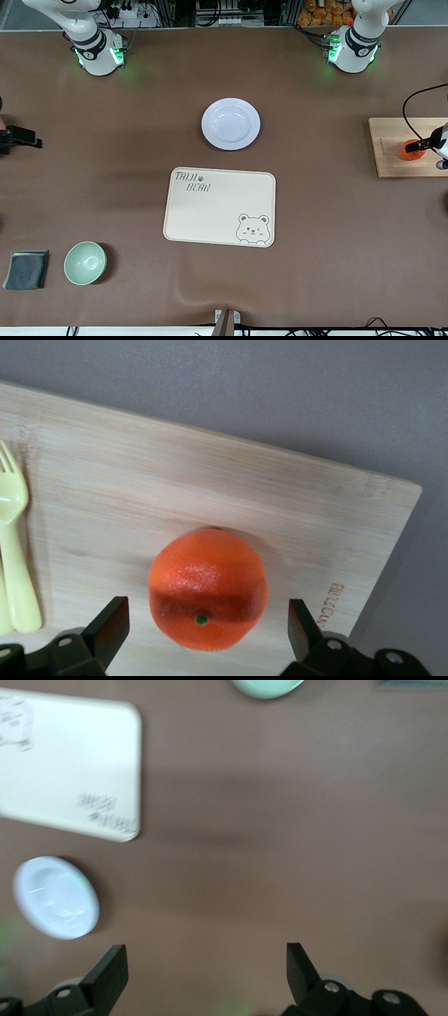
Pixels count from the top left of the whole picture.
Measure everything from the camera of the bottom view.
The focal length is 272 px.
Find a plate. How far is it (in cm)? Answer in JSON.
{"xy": [56, 897], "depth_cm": 68.7}
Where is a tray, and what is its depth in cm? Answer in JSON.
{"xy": [62, 764], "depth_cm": 56.4}
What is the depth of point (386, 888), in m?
0.49
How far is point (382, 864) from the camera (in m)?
0.48
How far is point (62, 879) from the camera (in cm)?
66.3
